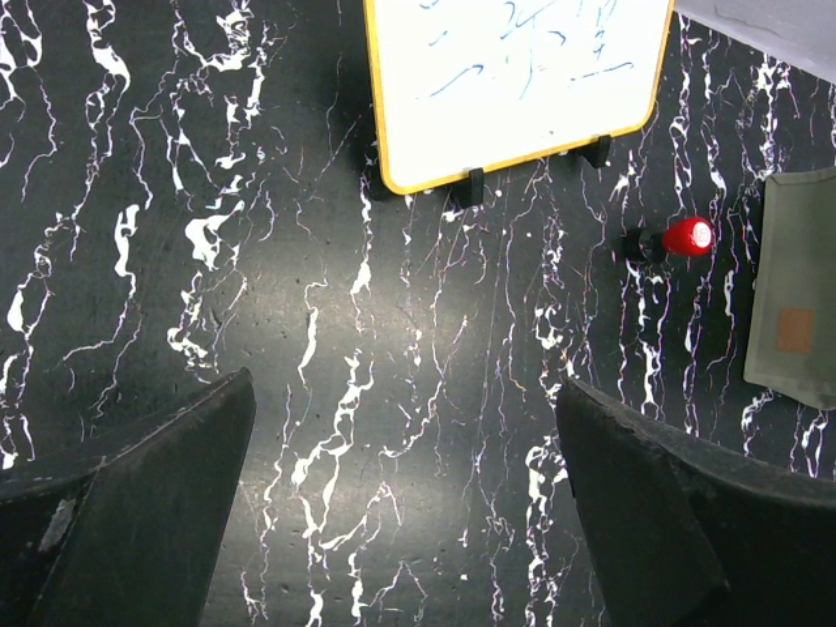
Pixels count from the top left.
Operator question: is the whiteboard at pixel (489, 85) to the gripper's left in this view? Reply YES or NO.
NO
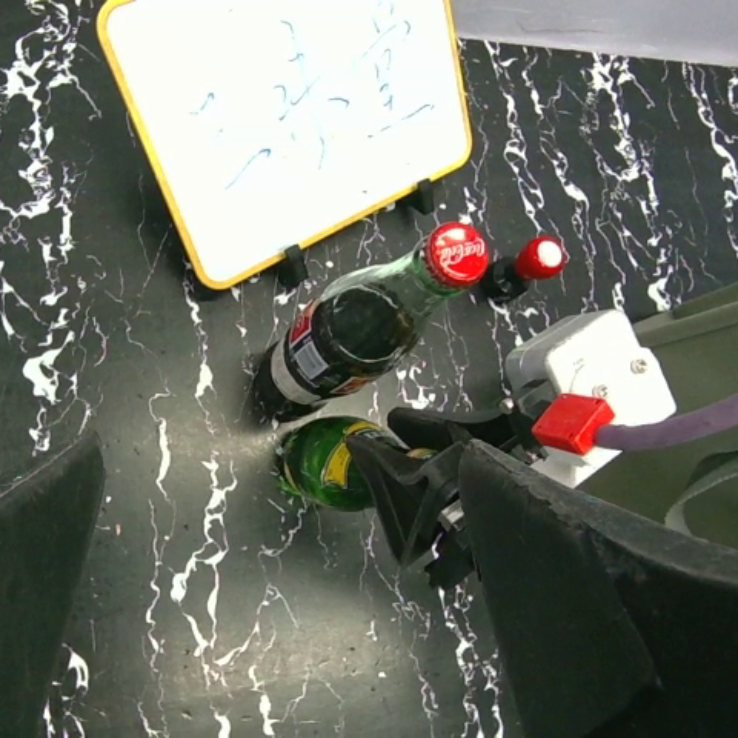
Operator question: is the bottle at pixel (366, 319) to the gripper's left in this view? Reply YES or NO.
NO
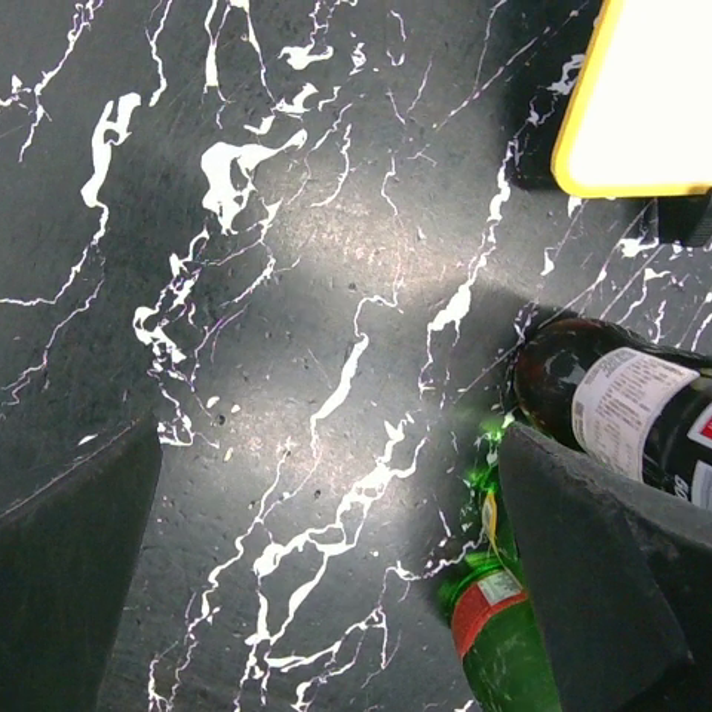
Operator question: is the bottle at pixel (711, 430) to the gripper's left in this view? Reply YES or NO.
NO
